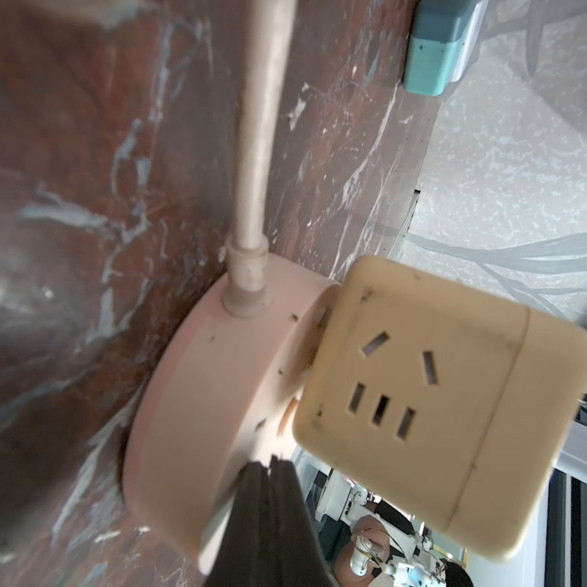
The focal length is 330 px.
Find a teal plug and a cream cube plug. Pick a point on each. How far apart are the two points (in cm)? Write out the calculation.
Teal plug: pixel (432, 62), depth ~ 19.5 cm
Cream cube plug: pixel (448, 380), depth ~ 8.0 cm
Offset in the image plane ~ 15.7 cm
Depth offset = 19.5 - 8.0 = 11.5 cm
Straight-line distance = sqrt(offset in the image plane**2 + depth offset**2) = sqrt(15.7**2 + 11.5**2) = 19.5 cm
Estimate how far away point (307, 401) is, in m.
0.092
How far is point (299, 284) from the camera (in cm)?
9.7
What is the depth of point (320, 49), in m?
0.107
